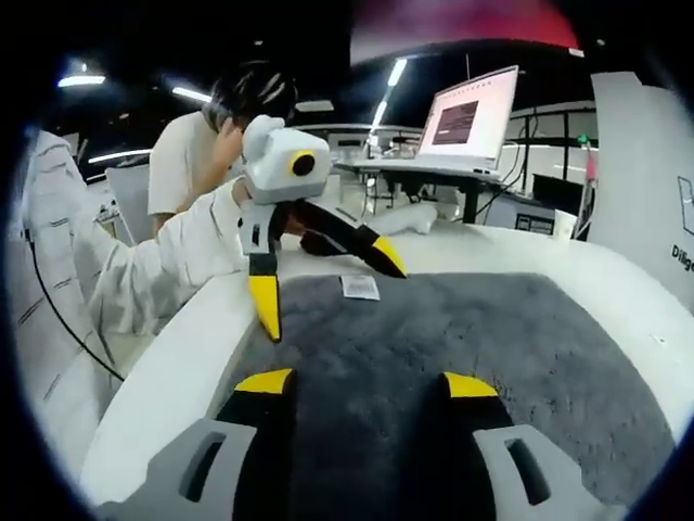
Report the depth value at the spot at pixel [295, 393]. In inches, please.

about 4.1in

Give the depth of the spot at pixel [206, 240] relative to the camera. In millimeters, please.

about 220mm

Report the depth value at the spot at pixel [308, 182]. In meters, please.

about 0.176m

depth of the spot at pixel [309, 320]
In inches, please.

about 6.6in

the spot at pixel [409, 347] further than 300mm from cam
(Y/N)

N

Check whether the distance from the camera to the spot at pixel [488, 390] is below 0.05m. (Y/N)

N

